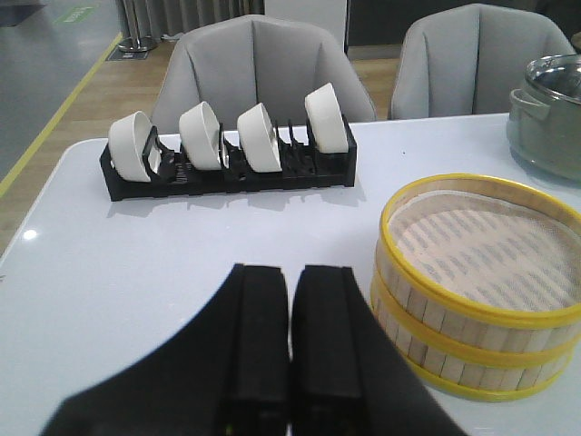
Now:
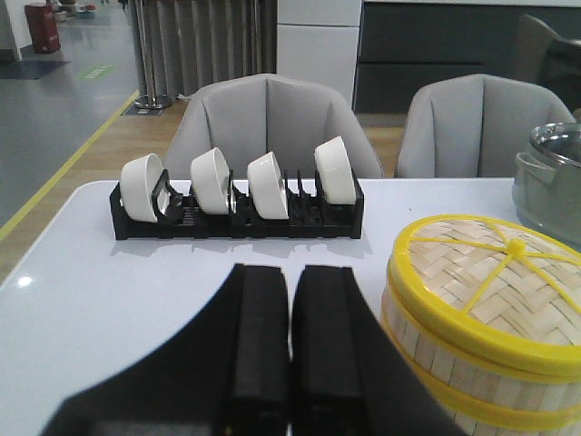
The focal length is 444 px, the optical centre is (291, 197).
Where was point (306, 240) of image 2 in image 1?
[300, 191]
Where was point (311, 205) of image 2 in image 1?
[304, 155]
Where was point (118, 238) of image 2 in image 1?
[113, 199]
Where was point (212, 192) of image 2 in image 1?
[203, 149]
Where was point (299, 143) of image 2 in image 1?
[289, 87]
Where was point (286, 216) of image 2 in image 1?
[279, 168]
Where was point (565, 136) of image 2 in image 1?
[561, 69]
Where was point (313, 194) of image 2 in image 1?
[306, 143]
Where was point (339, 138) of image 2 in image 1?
[329, 85]
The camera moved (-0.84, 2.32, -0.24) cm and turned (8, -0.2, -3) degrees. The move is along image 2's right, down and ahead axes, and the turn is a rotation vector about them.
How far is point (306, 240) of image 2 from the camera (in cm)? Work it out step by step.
Same point in image 1: (300, 191)
Lens distortion: small
Without the rotation = (300, 191) rotated by (-8, 0.2, 3) degrees = (300, 254)
Parallax in y = 254 - 240 = 14 px
Pixels from centre = 254 - 197 = 57 px
Depth = (focal length * move down - pixels from centre * move ahead) / parallax = (444 * 2.32 - 57 * (-0.24)) / 14 = (1030.08 - (-13.68)) / 14 = 1043.76 / 14 = 74.6 cm
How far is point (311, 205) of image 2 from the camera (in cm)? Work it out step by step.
Same point in image 1: (304, 155)
Lens distortion: small
Without the rotation = (304, 155) rotated by (-8, 0.2, 3) degrees = (306, 218)
Parallax in y = 218 - 205 = 13 px
Pixels from centre = 218 - 197 = 21 px
Depth = (focal length * move down - pixels from centre * move ahead) / parallax = (444 * 2.32 - 21 * (-0.24)) / 13 = (1030.08 - (-5.04)) / 13 = 1035.12 / 13 = 79.6 cm
